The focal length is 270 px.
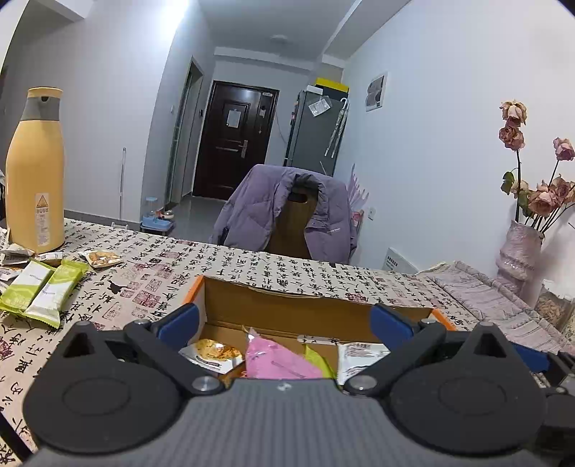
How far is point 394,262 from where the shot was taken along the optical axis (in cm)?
147.0

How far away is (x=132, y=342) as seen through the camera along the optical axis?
0.075 m

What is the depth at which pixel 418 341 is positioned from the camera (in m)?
0.078

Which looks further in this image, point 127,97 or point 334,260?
point 127,97

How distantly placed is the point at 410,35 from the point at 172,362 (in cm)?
226.7

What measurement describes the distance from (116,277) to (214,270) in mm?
183

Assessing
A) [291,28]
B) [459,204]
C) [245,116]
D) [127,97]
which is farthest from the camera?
[245,116]

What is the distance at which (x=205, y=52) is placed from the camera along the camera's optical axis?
3138mm

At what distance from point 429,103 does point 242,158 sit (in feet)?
11.974

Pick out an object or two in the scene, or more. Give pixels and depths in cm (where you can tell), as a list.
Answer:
- purple jacket [257, 206]: 111.8 cm
- pink snack packet [276, 359]: 18.7 cm
- table [251, 266]: 53.6 cm
- small biscuit packet [100, 258]: 39.0 cm
- white printed packet [359, 357]: 23.7 cm
- yellow-green wrapper [318, 361]

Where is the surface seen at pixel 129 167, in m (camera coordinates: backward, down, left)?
(-2.276, -0.717, 1.544)

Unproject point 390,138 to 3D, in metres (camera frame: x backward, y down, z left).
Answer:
(-1.725, -0.721, -0.754)

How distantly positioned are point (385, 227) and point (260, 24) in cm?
312.0

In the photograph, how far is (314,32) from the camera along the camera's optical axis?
8.854 feet

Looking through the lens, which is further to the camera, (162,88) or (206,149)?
(206,149)

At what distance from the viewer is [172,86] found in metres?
2.429

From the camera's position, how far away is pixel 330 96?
278.2 cm

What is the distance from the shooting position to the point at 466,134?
956 mm
